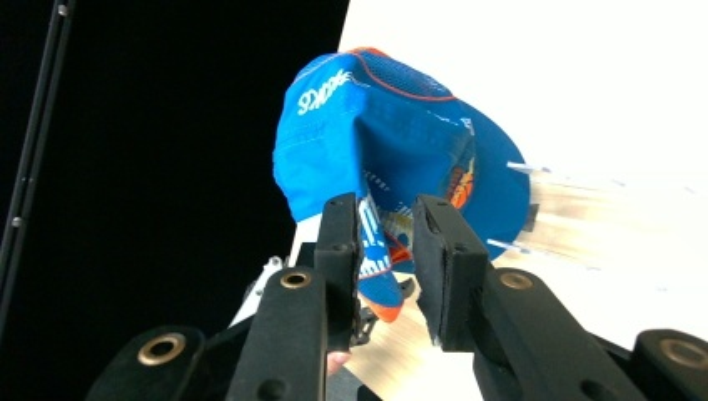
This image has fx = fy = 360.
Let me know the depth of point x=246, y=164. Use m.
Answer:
1.256 m
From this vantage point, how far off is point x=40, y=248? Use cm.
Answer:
97.9 cm
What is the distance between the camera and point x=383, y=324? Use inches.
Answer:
17.9 in
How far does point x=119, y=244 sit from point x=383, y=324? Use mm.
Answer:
982 mm
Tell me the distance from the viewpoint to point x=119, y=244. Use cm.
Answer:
109.3 cm
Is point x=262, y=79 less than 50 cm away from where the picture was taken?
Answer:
no
